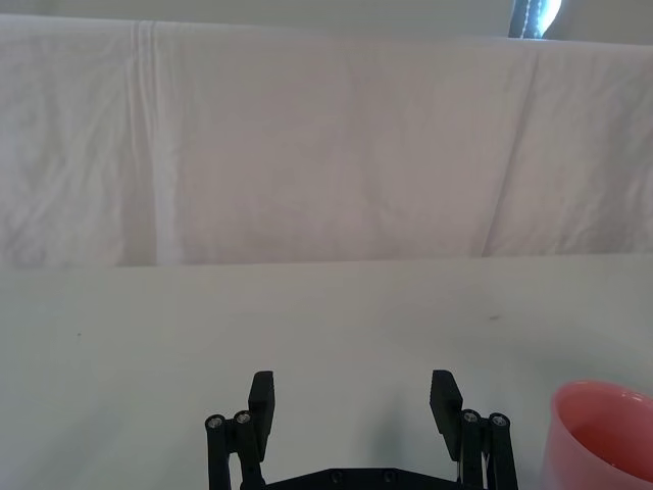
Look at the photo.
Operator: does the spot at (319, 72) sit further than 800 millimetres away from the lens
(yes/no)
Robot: No.
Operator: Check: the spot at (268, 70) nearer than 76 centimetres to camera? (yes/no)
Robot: Yes.
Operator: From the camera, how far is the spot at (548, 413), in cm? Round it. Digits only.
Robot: 34
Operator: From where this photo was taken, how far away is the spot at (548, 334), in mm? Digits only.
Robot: 443
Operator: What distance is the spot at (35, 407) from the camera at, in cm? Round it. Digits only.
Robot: 33
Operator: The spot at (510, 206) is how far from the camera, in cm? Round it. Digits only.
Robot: 64
